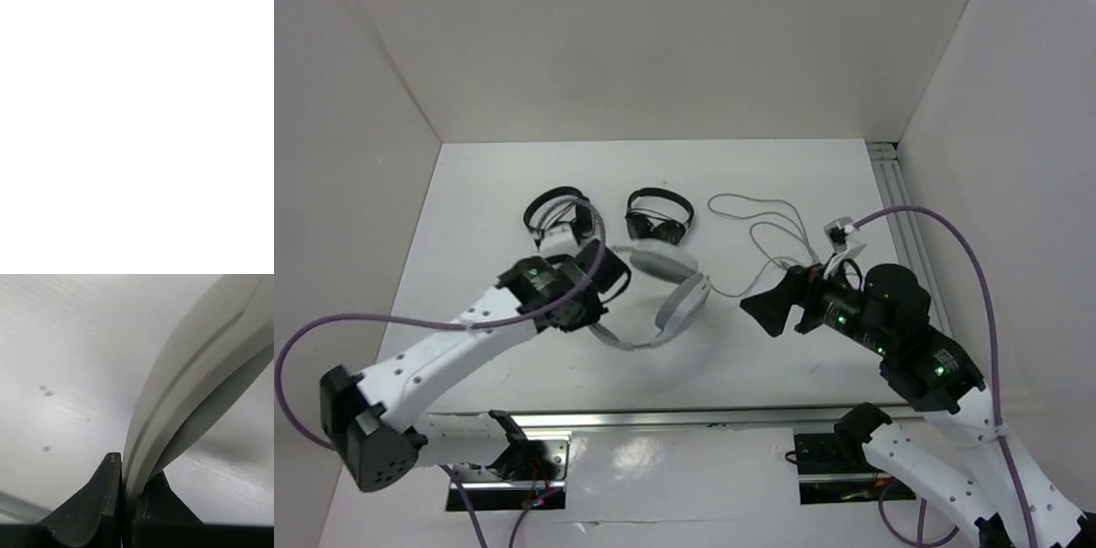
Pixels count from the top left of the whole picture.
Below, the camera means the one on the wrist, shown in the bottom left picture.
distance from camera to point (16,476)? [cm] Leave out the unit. 26.3
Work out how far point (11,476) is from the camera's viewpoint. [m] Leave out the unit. 0.263
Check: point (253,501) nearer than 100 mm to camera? no
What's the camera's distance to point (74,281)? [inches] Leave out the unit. 8.7
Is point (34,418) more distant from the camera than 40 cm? no
